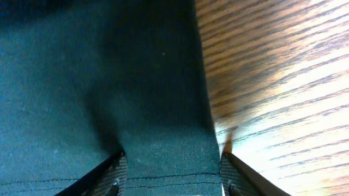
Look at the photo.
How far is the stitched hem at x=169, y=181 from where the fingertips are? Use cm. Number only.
1.1
